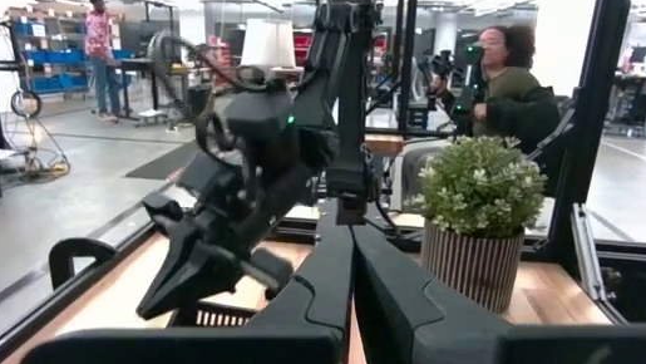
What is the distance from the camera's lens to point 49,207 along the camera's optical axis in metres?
2.951

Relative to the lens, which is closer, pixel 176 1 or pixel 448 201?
pixel 448 201

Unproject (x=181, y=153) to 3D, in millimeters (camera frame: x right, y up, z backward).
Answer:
(-1560, 311, -4442)

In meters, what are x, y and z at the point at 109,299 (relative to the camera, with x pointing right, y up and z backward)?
(-0.294, -0.162, -0.556)

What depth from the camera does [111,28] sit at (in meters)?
4.862

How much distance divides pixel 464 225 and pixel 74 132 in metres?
5.700

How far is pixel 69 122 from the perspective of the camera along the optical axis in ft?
17.266

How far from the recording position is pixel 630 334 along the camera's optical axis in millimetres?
35

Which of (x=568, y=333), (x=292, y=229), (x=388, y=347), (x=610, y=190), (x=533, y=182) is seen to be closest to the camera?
(x=568, y=333)

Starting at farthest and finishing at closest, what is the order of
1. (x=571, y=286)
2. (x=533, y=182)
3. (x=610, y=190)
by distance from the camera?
(x=610, y=190)
(x=571, y=286)
(x=533, y=182)

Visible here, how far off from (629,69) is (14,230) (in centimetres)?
615.0

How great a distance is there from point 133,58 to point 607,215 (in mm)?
5136

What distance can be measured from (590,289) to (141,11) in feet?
18.251

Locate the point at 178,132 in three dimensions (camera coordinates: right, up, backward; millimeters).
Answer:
(-1883, 648, -5263)

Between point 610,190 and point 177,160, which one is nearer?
point 610,190

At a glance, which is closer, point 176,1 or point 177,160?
point 177,160

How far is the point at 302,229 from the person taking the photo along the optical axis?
77.8cm

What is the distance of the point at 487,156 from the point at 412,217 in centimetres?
35.3

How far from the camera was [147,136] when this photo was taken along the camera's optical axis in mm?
5131

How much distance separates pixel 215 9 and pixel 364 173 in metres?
4.841

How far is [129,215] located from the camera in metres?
2.886

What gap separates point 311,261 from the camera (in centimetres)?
8.2

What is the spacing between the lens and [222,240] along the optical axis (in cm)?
36.7
